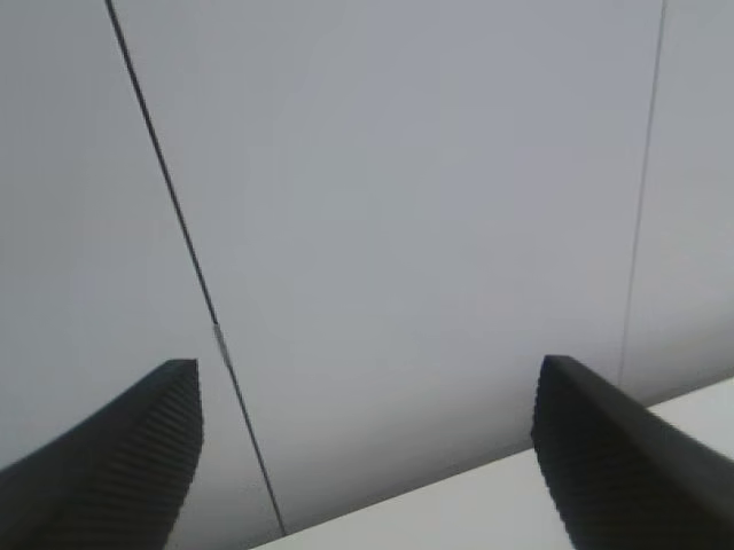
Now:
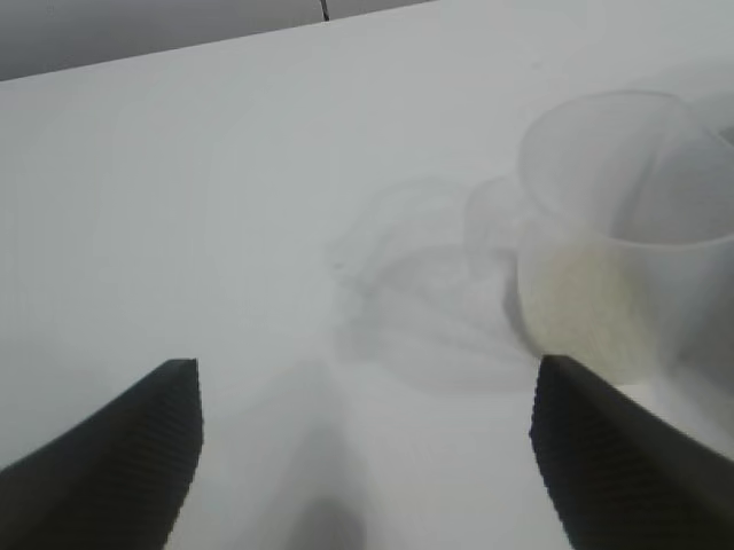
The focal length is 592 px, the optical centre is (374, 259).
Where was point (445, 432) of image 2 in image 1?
out of view
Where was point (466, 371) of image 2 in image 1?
out of view
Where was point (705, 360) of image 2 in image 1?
out of view
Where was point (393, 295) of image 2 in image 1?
out of view
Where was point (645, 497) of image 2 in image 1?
on the gripper
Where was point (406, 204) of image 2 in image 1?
out of view
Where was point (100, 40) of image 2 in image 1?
out of view
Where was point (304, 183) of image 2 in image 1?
out of view
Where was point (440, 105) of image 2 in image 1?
out of view
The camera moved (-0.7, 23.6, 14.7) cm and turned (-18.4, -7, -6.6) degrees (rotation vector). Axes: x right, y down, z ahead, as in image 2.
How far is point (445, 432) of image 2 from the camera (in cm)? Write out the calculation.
Same point in image 1: out of view, so can't triangulate
Depth ≈ 21.4 cm
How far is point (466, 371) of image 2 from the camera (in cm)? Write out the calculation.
Same point in image 1: out of view, so can't triangulate
Depth ≈ 22.9 cm
